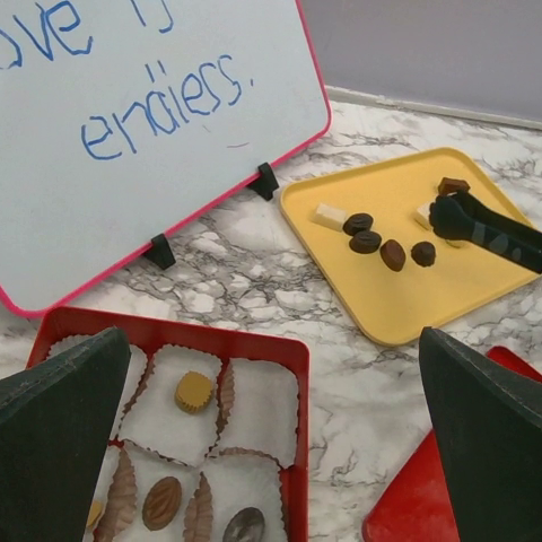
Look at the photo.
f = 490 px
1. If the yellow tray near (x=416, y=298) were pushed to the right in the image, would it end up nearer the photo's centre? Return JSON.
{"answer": "no"}
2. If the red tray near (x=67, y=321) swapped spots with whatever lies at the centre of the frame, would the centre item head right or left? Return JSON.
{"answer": "left"}
